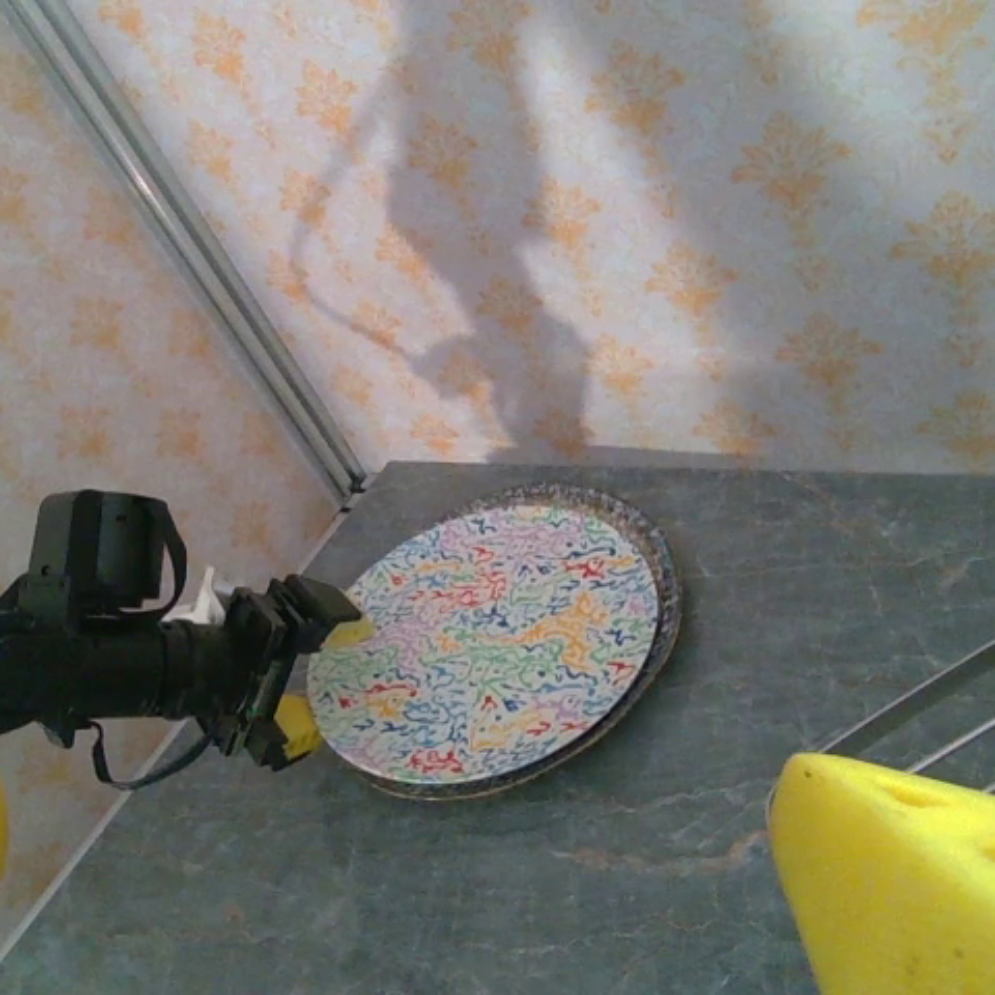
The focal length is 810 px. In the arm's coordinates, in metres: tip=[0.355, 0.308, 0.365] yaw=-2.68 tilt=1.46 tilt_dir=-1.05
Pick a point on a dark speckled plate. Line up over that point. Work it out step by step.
Dark speckled plate: pixel (664, 622)
Where the gripper would land: below the picture
Offset right in the picture ≈ 0.031 m
Offset up in the picture ≈ 0.321 m
Picture right, in the arm's axes = (cos(yaw), sin(yaw)) = (cos(-2.68), sin(-2.68)) = (-0.895, -0.445)
Picture up, in the arm's axes = (-sin(yaw), cos(yaw)) = (0.445, -0.895)
Move = offset right × picture right + offset up × picture up = 0.031 × (-0.895, -0.445) + 0.321 × (0.445, -0.895) = (0.115, -0.301) m
Goal = tip + move = (0.355, 0.308) + (0.115, -0.301) = (0.470, 0.007) m
Length of the move = √(0.115² + (-0.301)²) = 0.322 m
Lined up before moving (within 0.02 m)? 0.322 ≥ 0.02, so no
